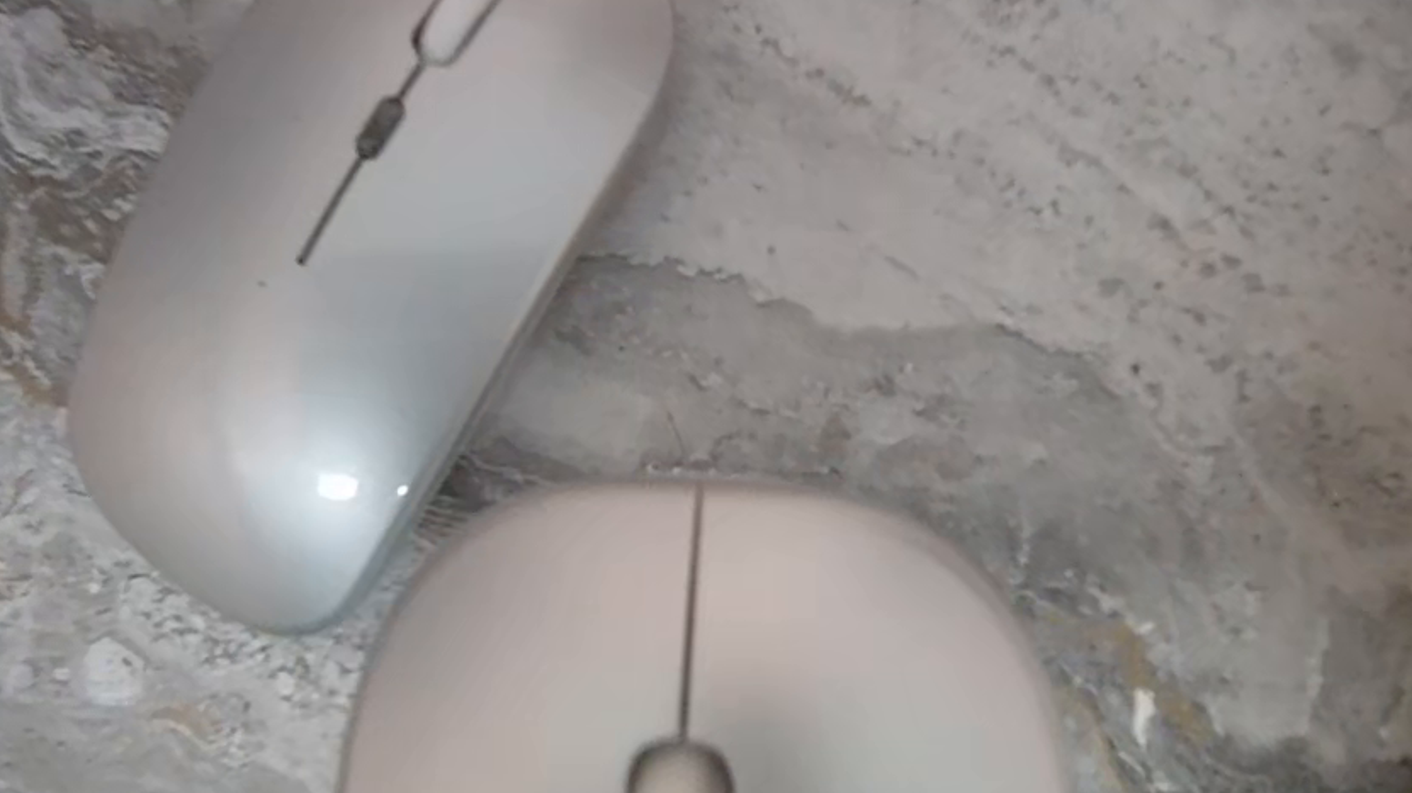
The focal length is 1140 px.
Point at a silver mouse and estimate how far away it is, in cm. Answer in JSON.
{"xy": [410, 128], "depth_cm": 14.9}
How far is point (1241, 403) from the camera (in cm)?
15.9
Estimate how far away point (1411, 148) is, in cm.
15.6
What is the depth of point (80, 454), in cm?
16.5
